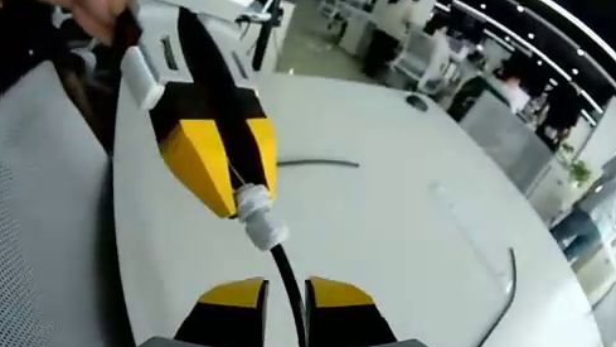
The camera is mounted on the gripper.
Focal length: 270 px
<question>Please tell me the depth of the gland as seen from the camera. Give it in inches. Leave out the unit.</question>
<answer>5</answer>
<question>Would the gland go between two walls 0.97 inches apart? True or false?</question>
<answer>true</answer>
